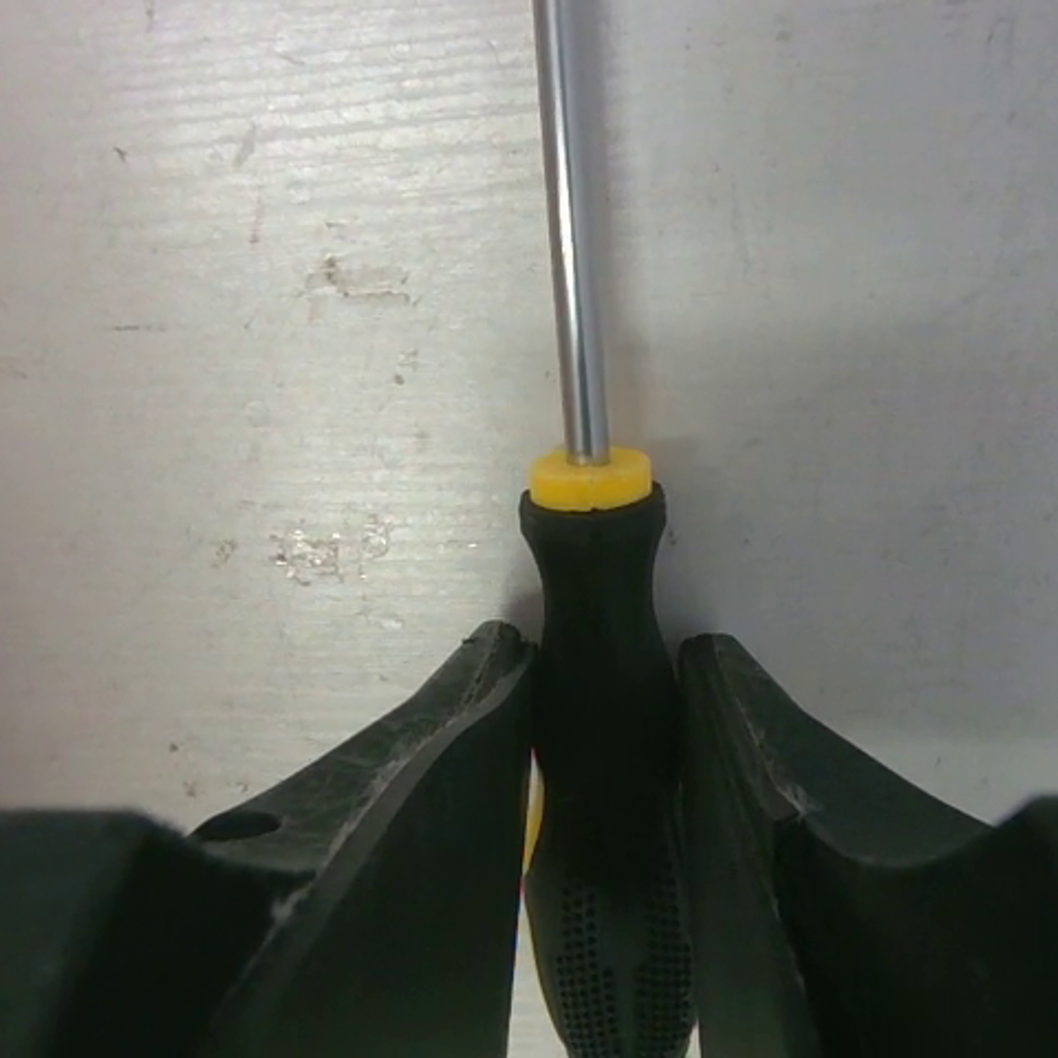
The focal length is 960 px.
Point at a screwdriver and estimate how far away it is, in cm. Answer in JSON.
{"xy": [602, 902], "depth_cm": 13.5}
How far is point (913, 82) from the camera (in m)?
0.118
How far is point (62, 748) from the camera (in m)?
0.167
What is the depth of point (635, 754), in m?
0.132
